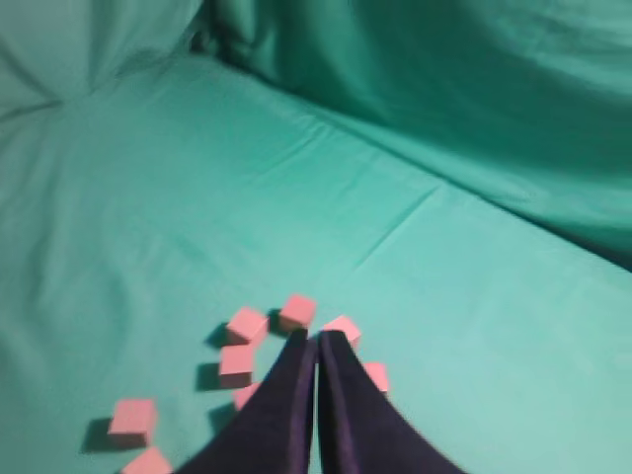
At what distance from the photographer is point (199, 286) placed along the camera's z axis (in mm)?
575

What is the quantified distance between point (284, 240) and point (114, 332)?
22.9cm

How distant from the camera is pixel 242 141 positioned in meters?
0.799

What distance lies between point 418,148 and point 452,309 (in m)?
0.303

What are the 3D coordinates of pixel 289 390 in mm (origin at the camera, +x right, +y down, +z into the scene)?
(-5, 30, 86)

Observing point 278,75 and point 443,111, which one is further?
point 278,75

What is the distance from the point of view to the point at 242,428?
75 mm

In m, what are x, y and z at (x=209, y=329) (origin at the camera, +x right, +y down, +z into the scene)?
(-0.119, 0.121, 0.534)

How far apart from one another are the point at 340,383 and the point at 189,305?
1.625 ft

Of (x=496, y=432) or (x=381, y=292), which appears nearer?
(x=496, y=432)

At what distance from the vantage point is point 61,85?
80.0cm

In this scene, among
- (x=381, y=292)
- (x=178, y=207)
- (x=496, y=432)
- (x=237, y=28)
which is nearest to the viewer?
(x=496, y=432)

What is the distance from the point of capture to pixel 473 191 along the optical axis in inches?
28.83

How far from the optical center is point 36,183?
2.286 ft

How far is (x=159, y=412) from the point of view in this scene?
463mm

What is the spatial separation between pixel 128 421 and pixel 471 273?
419 mm

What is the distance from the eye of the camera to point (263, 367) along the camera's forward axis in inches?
19.85

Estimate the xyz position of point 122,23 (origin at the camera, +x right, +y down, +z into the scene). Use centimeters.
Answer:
(-32.0, -32.2, 80.1)

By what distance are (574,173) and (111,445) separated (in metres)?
0.624

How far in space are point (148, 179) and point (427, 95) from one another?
43.3 centimetres

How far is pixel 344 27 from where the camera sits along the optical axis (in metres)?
0.760

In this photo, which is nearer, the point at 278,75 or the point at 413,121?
the point at 413,121

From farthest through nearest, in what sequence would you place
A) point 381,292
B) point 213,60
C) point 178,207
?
point 213,60 > point 178,207 > point 381,292
